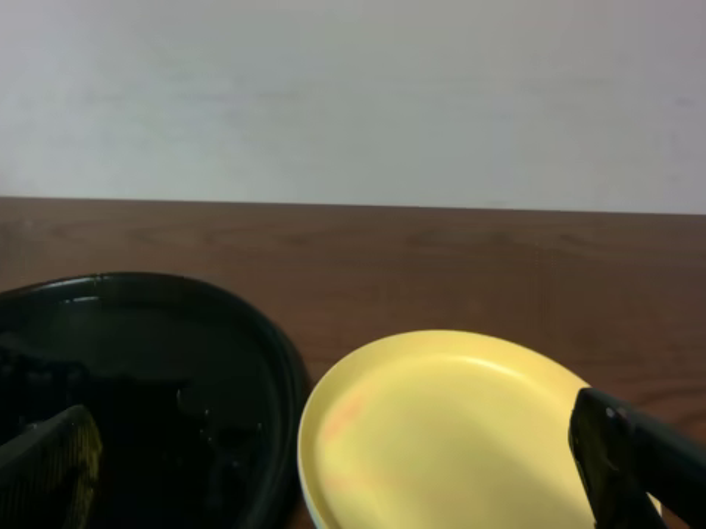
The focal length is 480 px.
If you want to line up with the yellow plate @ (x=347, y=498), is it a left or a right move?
Right
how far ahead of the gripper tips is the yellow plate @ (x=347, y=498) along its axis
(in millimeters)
~108 millimetres
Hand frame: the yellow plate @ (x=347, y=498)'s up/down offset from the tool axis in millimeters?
Down by 151 millimetres
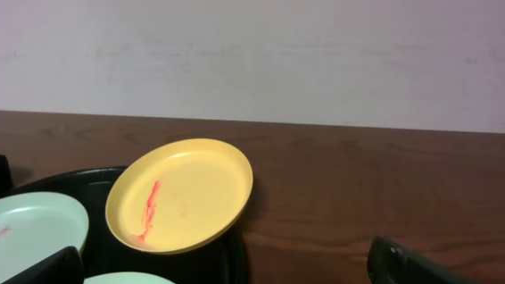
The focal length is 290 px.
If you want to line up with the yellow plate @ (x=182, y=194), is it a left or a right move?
Left
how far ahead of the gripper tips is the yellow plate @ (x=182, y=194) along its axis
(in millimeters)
~243 millimetres
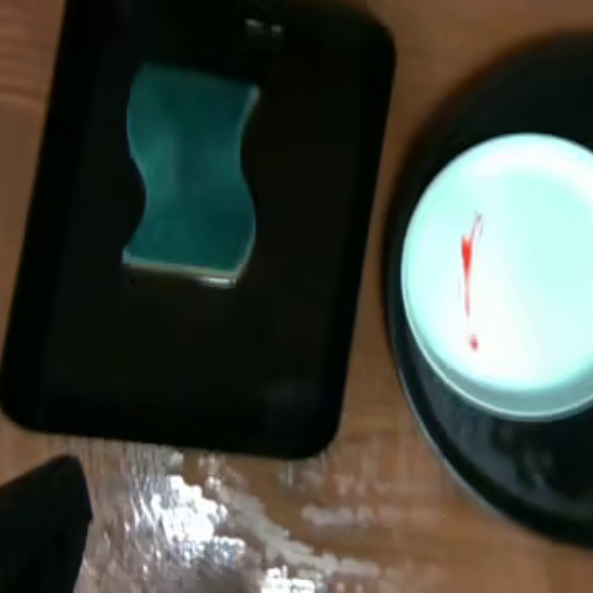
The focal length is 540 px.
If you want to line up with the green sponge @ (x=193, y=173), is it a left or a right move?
Left
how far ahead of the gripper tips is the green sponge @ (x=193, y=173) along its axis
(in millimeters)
~238 millimetres
